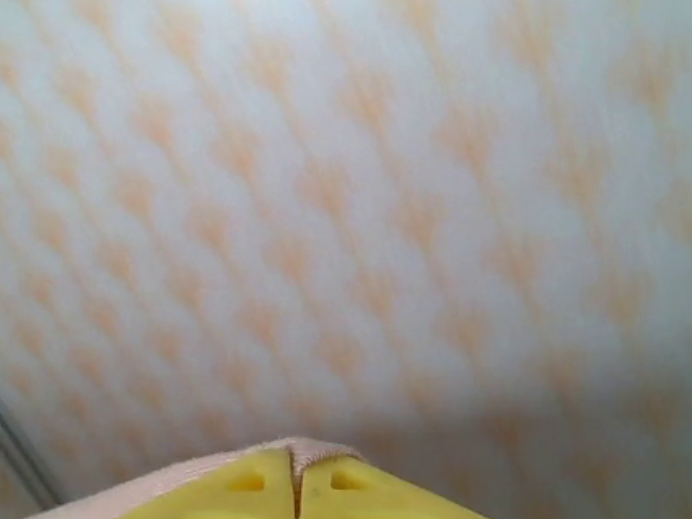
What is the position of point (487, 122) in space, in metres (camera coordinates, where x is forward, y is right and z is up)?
(0.539, 0.118, 0.115)

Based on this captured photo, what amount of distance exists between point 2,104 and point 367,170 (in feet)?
1.373

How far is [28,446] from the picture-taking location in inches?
37.05

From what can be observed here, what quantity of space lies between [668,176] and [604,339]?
16.0 centimetres

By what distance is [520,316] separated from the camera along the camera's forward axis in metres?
0.612

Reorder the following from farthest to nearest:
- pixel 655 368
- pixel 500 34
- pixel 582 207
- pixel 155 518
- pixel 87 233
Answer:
pixel 87 233 > pixel 655 368 > pixel 582 207 > pixel 500 34 > pixel 155 518

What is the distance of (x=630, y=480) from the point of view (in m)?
0.656

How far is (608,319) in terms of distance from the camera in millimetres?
588

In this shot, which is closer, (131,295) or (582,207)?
(582,207)

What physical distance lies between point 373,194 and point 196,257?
221 millimetres

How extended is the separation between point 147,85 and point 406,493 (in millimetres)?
607

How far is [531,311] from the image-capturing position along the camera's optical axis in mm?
606

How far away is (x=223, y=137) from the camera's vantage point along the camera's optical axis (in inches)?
24.23

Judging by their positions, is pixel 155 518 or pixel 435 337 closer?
pixel 155 518

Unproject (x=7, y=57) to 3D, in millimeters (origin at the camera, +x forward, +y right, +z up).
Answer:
(643, -360, 215)

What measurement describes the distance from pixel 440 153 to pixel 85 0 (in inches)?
14.56

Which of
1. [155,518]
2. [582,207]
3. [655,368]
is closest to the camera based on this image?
[155,518]

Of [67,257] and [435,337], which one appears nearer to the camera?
[435,337]

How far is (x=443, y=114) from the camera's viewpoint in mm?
546

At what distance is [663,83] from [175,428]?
677 millimetres

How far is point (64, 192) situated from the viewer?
0.706 meters

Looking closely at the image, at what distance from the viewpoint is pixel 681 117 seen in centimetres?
49.7

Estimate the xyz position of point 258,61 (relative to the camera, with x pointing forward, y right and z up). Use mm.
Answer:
(569, -80, 181)
